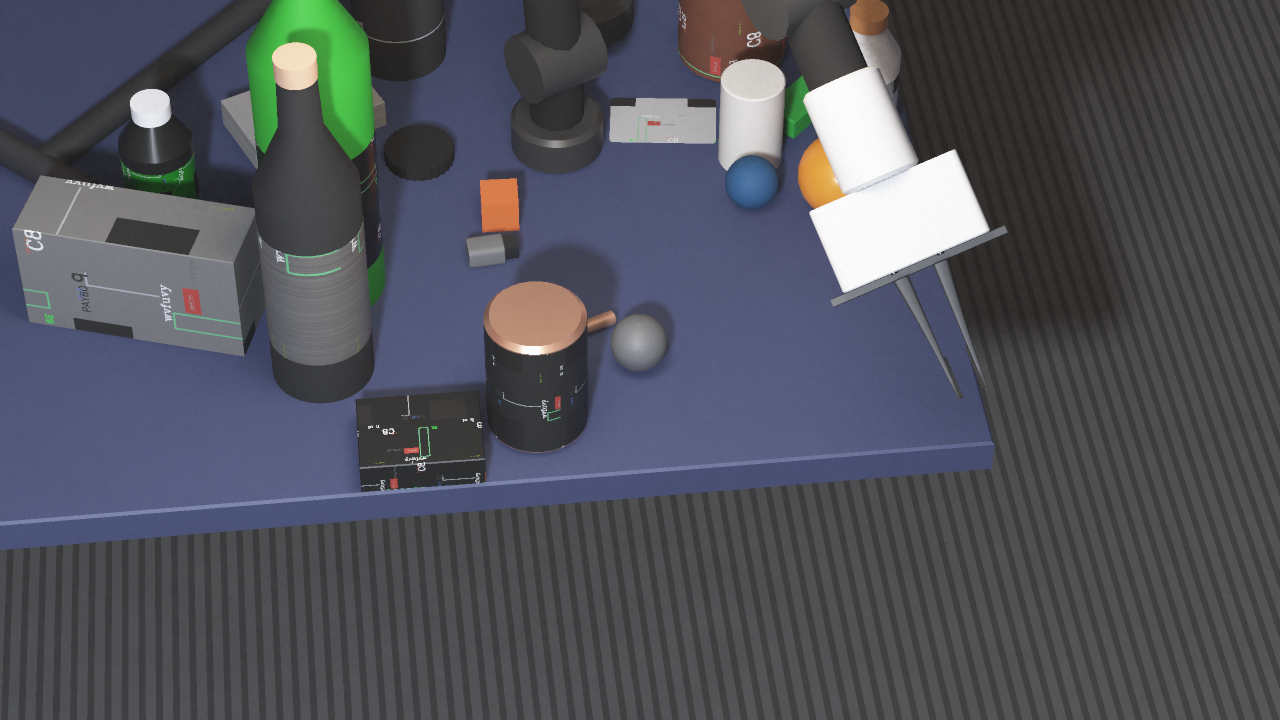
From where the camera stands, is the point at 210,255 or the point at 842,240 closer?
the point at 842,240

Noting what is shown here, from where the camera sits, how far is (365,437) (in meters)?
2.222

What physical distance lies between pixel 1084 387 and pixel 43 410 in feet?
4.221

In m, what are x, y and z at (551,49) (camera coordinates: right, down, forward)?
(-0.068, -0.240, 2.385)

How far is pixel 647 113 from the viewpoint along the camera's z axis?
2.511 metres

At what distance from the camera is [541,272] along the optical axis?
2.380 meters

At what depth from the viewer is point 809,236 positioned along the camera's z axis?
7.910ft

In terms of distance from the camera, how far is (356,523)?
3.055m

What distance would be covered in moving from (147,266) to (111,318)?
71mm

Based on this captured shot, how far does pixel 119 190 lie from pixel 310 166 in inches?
9.00

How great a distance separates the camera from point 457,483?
2223 millimetres

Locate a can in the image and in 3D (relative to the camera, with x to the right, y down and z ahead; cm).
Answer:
[536,366], at (-7.3, 0.5, 217.8)

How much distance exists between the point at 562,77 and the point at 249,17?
0.323 m

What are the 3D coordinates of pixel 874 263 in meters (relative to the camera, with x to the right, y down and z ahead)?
(0.159, -0.065, 2.088)

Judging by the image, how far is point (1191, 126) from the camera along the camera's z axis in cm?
348.2

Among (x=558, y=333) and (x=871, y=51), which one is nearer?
(x=558, y=333)

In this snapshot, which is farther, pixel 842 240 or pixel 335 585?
pixel 335 585

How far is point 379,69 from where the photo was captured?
8.311 feet

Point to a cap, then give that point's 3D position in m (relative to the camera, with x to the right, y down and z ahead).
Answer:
(419, 152), at (-0.176, -0.166, 2.460)
